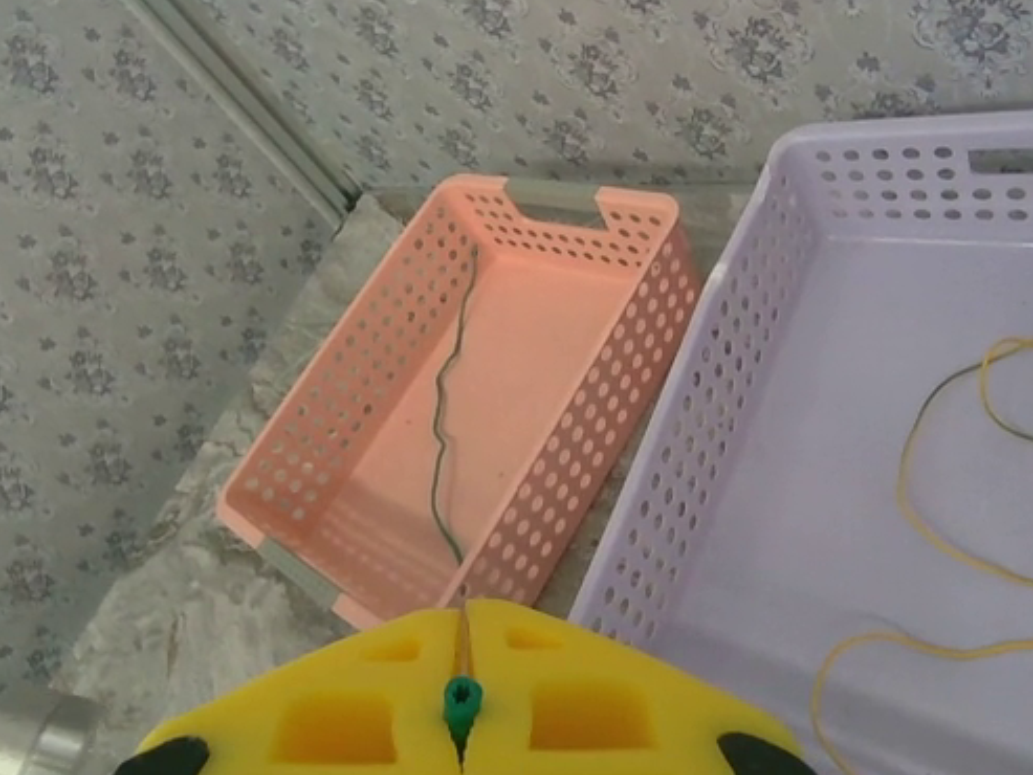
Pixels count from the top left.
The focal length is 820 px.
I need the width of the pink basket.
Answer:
roughly 29.8 cm
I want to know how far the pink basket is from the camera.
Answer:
roughly 60.3 cm
